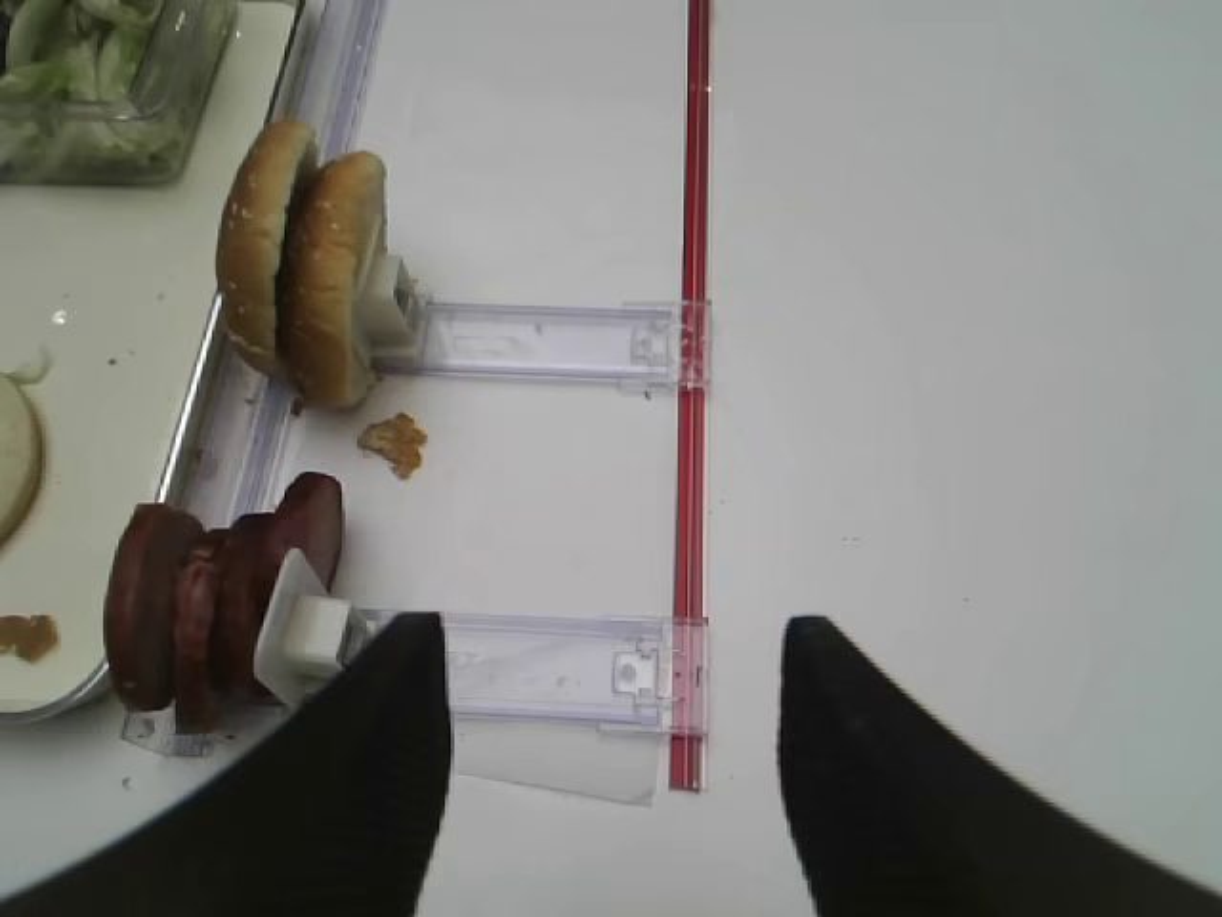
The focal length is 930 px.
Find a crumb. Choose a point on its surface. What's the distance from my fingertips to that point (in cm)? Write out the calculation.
Where the fingertips would meet: pixel (614, 687), depth ~ 11.9 cm
Crumb: pixel (396, 438), depth ~ 35.9 cm
Ahead = object depth - fingertip depth = 35.9 - 11.9 = 24.0 cm
Right of the fingertips ~ -8.5 cm
Down from the fingertips ~ -3.0 cm
Straight-line distance = sqrt(ahead**2 + right**2 + down**2) = sqrt(24.0**2 + (-8.5)**2 + (-3.0)**2) = 25.6 cm
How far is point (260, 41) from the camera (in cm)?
45.6
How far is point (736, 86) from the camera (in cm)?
43.9
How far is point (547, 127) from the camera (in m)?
0.430
